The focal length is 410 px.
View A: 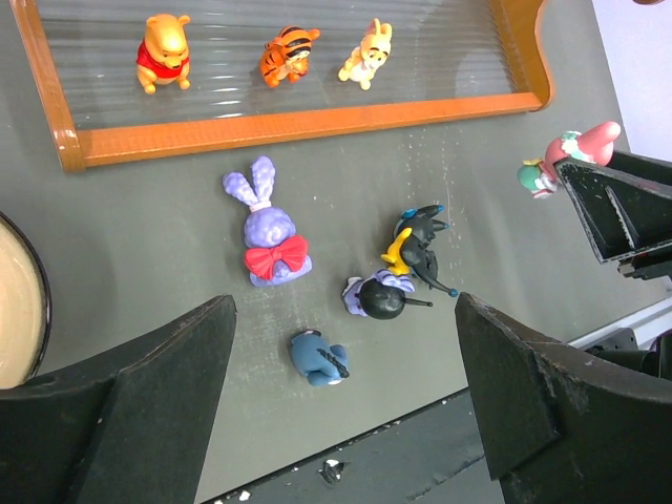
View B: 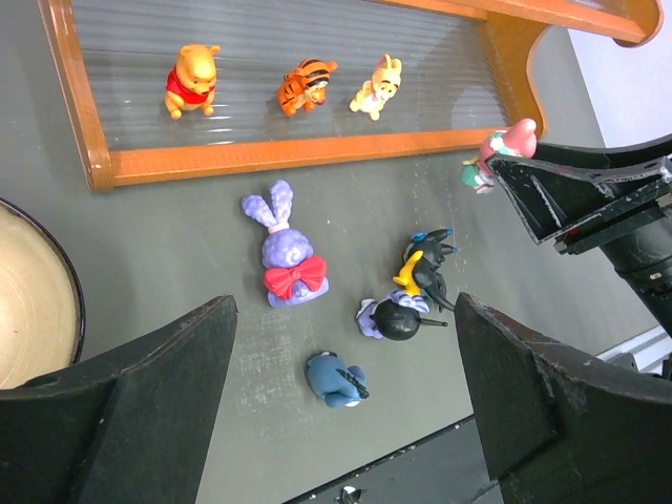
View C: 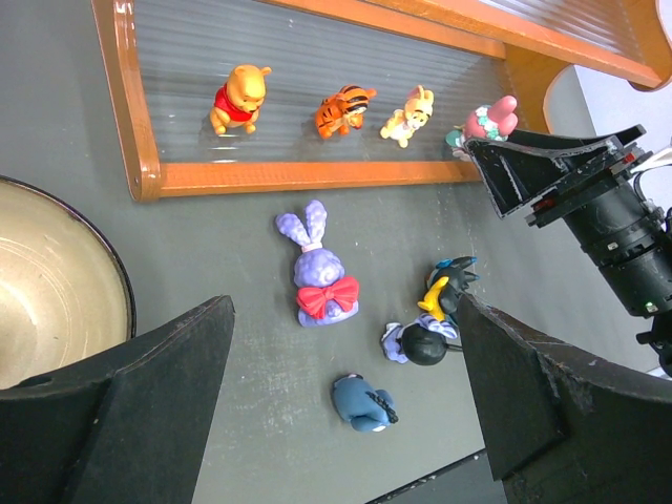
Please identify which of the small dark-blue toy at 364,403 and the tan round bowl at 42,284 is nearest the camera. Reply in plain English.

the tan round bowl

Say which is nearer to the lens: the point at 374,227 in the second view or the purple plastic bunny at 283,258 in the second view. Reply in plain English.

The purple plastic bunny at 283,258 in the second view sits closer.

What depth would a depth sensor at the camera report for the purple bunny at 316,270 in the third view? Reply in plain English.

About 0.285 m.

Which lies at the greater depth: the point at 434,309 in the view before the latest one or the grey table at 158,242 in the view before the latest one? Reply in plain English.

I'd go with the point at 434,309 in the view before the latest one.

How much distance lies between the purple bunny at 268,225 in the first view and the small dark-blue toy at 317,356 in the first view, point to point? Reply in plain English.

Looks like 0.095 m.

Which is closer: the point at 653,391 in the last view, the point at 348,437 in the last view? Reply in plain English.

The point at 653,391 in the last view is nearer the lens.

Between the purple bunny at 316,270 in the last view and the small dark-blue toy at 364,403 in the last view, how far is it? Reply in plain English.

0.095 m or so.

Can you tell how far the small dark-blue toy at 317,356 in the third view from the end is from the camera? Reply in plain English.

Estimated at 0.279 m.

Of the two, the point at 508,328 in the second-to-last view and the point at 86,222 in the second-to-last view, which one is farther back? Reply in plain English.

The point at 86,222 in the second-to-last view is more distant.

